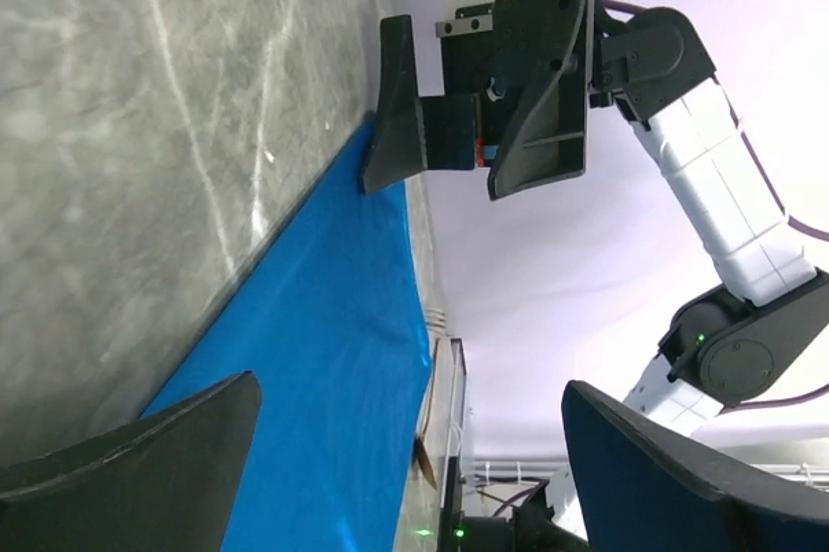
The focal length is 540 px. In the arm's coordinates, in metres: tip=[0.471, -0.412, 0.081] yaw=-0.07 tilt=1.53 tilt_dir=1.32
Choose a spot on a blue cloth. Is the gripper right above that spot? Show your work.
Blue cloth: at (323, 322)
Spot straight below the gripper: (202, 401)
Gap right in the picture ~ 0.076 m
Gap up in the picture ~ 0.070 m
Picture right, in the arm's axes = (cos(yaw), sin(yaw)) = (cos(-0.07), sin(-0.07)) = (0.998, -0.070)
Picture up, in the arm's axes = (-sin(yaw), cos(yaw)) = (0.070, 0.998)
Move = gap right * picture right + gap up * picture up = 0.076 * (0.998, -0.070) + 0.070 * (0.070, 0.998) = (0.081, 0.065) m
Target = tip + move = (0.471, -0.412) + (0.081, 0.065) = (0.552, -0.347) m
Distance to move = sqrt(0.081**2 + 0.065**2) = 0.104 m
Lined up (within 0.02 m)? 0.104 >= 0.02, so no
